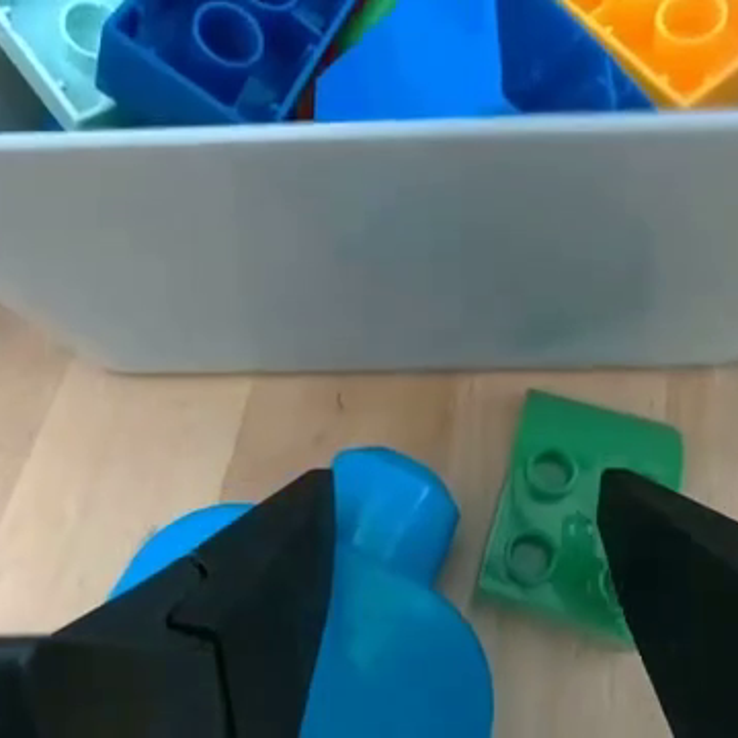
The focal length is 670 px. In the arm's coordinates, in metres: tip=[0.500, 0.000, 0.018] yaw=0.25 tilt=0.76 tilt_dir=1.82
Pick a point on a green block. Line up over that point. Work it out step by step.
Green block: at (572, 521)
Spot straight below the gripper: (455, 511)
Error right in the picture ≈ 0.020 m
Error up in the picture ≈ -0.003 m
Picture right, in the arm's axes = (cos(yaw), sin(yaw)) = (cos(0.25), sin(0.25)) = (0.969, 0.247)
Picture up, in the arm's axes = (-sin(yaw), cos(yaw)) = (-0.247, 0.969)
Move = error right × picture right + error up × picture up = 0.020 × (0.969, 0.247) + (-0.003) × (-0.247, 0.969) = (0.020, 0.002) m
Target = tip + move = (0.500, 0.000) + (0.020, 0.002) = (0.520, 0.002) m
Distance to move = √(0.020² + 0.002²) = 0.02010 m
Lined up to begin with (within 0.02 m)? 0.02010 ≥ 0.02, so no
